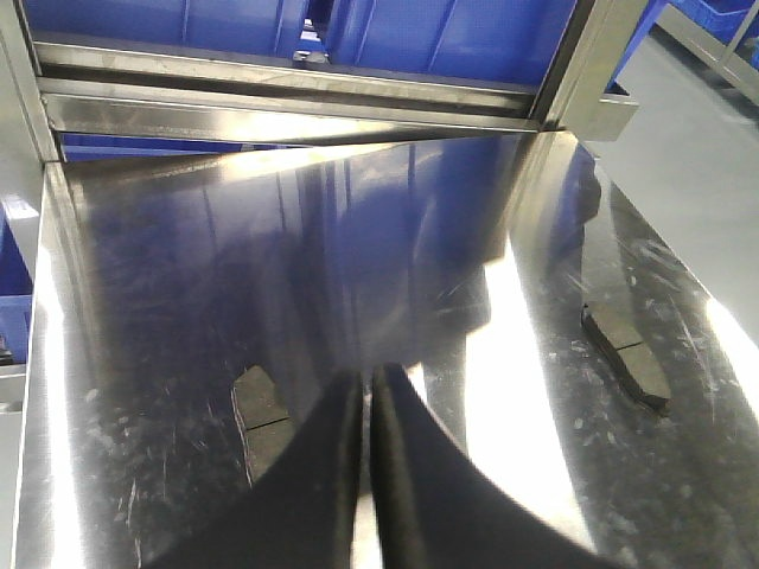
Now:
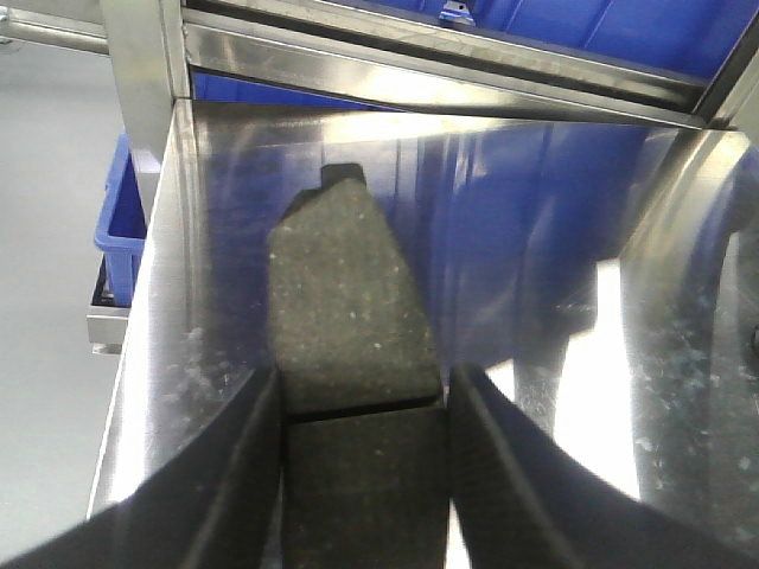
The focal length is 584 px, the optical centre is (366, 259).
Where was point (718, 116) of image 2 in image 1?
[549, 118]
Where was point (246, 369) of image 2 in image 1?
[145, 420]
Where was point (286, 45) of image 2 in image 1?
[148, 102]
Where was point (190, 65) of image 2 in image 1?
[54, 131]
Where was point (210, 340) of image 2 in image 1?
[107, 399]
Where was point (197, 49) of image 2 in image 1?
[59, 115]
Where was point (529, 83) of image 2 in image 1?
[383, 110]
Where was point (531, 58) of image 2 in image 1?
[382, 86]
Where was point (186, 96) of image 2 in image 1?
[55, 160]
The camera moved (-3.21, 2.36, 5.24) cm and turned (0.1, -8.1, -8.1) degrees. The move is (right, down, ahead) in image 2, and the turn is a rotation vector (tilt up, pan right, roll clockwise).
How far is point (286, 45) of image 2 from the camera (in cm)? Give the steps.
Same point in image 1: (148, 102)
Lens distortion: small
Without the rotation = (148, 102) rotated by (-0.1, 8.1, 8.1) degrees = (261, 87)
Parallax in y = 87 - 45 = 42 px
Pixels from centre = 87 - 259 = -172 px
Depth = (focal length × move down - pixels from centre × move ahead) / parallax = (584 × 2.36 - (-172) × 5.24) / 42 = (1378.24 - (-901.28)) / 42 = 2279.52 / 42 = 54.3 cm
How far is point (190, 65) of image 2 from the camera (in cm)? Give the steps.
Same point in image 1: (54, 131)
Lens distortion: small
Without the rotation = (54, 131) rotated by (-0.1, 8.1, 8.1) degrees = (172, 105)
Parallax in y = 105 - 65 = 40 px
Pixels from centre = 105 - 259 = -154 px
Depth = (focal length × move down - pixels from centre × move ahead) / parallax = (584 × 2.36 - (-154) × 5.24) / 40 = (1378.24 - (-806.96)) / 40 = 2185.2 / 40 = 54.6 cm
